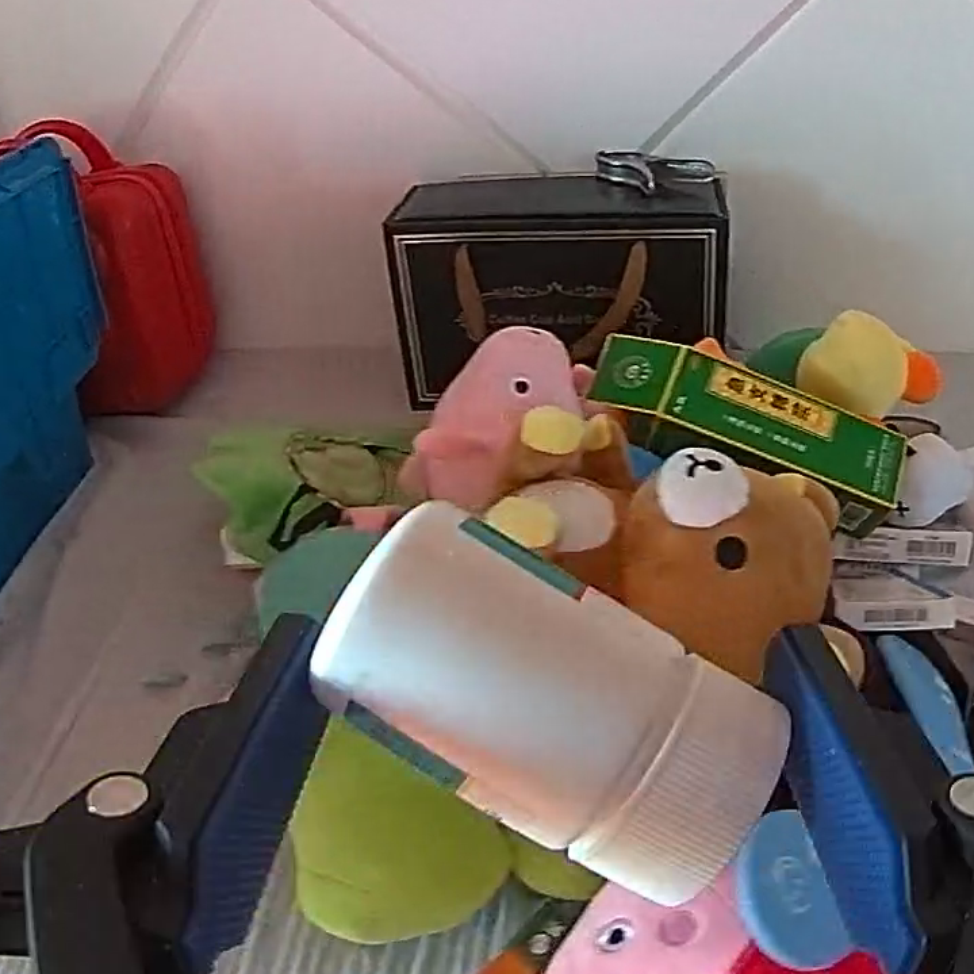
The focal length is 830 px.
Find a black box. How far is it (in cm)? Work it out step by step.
Position in the image: (555, 287)
Opposite edges: (393, 302), (730, 242)
Apparent size = √((730 − 393)² + (302 − 242)²) = 342 px
Actual size ≈ 28.1 cm
Depth = focal length × actual size ÷ apparent size = 830 × 28.1 ÷ 342 = 68.2 cm
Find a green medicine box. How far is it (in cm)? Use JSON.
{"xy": [744, 430], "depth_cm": 47.9}
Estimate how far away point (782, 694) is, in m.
0.108
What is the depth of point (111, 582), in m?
0.553
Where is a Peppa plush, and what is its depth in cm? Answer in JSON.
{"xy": [677, 963], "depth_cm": 25.0}
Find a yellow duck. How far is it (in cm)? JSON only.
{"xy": [866, 363], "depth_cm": 52.0}
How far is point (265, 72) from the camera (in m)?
0.720
